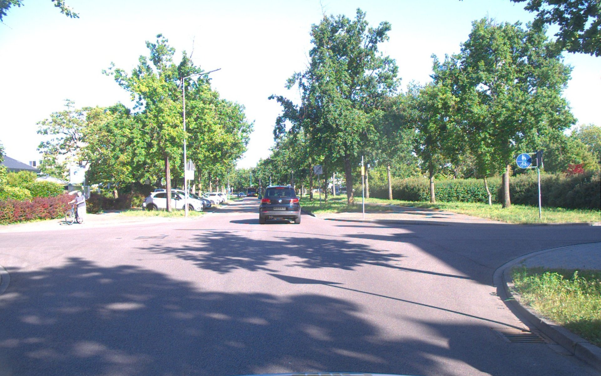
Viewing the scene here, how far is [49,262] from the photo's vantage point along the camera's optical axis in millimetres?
11311

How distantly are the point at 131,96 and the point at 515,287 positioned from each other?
30.0 meters

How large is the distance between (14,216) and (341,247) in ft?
67.7

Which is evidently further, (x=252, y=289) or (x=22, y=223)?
(x=22, y=223)

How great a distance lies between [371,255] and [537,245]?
4.72 meters

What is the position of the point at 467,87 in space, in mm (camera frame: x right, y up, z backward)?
(8264, 4735, -25729)

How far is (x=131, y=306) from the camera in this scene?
6.77 metres

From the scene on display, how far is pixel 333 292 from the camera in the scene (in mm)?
7220

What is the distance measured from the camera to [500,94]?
25.6 metres

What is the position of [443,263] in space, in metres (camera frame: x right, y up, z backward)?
(2.71, -1.46, -9.92)

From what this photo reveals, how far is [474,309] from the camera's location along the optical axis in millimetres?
6364

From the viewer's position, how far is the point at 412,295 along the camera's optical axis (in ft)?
23.1

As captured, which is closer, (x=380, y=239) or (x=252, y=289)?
(x=252, y=289)

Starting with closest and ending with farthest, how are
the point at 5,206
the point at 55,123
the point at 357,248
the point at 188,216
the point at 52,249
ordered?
1. the point at 357,248
2. the point at 52,249
3. the point at 5,206
4. the point at 188,216
5. the point at 55,123

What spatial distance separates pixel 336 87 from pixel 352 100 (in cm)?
144

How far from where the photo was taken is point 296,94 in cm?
3248

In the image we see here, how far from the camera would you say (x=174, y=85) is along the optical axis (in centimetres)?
3246

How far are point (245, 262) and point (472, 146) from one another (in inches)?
932

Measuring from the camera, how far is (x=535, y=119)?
76.9 feet

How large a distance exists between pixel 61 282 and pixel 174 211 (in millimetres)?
25149

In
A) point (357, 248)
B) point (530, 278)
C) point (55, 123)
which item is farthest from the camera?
point (55, 123)

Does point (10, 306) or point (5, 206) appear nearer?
point (10, 306)

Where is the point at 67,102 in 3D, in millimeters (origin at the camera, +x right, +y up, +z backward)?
(-20774, 6816, -44144)
